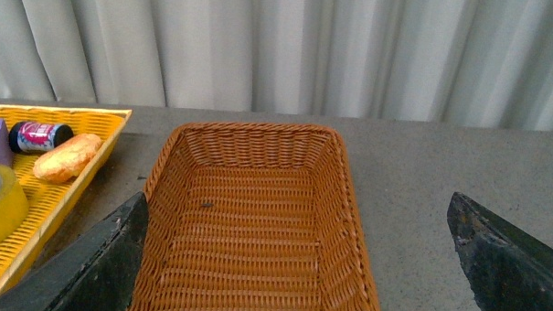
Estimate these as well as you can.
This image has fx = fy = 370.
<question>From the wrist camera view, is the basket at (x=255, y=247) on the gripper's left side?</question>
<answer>yes</answer>
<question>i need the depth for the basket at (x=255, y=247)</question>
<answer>~40.9 cm</answer>
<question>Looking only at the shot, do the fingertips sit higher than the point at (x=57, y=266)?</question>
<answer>yes</answer>
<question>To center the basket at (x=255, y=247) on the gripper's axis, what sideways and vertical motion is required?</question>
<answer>left by 1.5 cm, down by 25.9 cm</answer>
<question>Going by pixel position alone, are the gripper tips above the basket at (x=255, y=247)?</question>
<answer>yes</answer>
